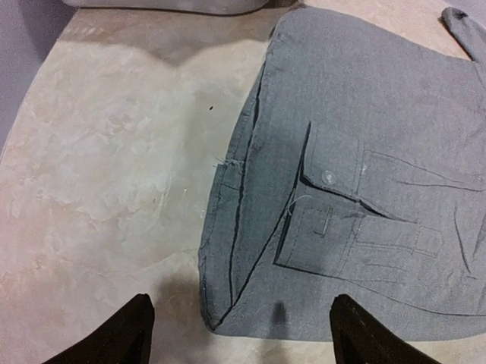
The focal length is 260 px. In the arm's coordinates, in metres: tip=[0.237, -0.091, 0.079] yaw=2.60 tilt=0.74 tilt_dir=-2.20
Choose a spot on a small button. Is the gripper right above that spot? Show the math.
Small button: at (328, 176)
Where the gripper would land: (233, 288)
Gap right in the image ≈ 0.074 m
Gap up in the image ≈ 0.083 m
Image right, in the arm's axes = (cos(yaw), sin(yaw)) = (cos(2.60), sin(2.60)) = (-0.857, 0.516)
Image up, in the arm's axes = (-sin(yaw), cos(yaw)) = (-0.516, -0.857)
Move = gap right × image right + gap up × image up = 0.074 × (-0.857, 0.516) + 0.083 × (-0.516, -0.857) = (-0.106, -0.033) m
Goal = tip + move = (0.237, -0.091) + (-0.106, -0.033) = (0.131, -0.124) m
Distance to move = √((-0.106)² + (-0.033)²) = 0.111 m
Lined up (within 0.02 m)? 0.111 ≥ 0.02, so no
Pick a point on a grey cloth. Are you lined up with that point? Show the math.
Grey cloth: at (348, 191)
Where the gripper would land: (233, 288)
Gap right in the image ≈ 0.090 m
Gap up in the image ≈ 0.070 m
Image right, in the arm's axes = (cos(yaw), sin(yaw)) = (cos(2.60), sin(2.60)) = (-0.857, 0.516)
Image up, in the arm's axes = (-sin(yaw), cos(yaw)) = (-0.516, -0.857)
Move = gap right × image right + gap up × image up = 0.090 × (-0.857, 0.516) + 0.070 × (-0.516, -0.857) = (-0.113, -0.014) m
Goal = tip + move = (0.237, -0.091) + (-0.113, -0.014) = (0.124, -0.105) m
Distance to move = √((-0.113)² + (-0.014)²) = 0.114 m
Lined up (within 0.02 m)? 0.114 ≥ 0.02, so no
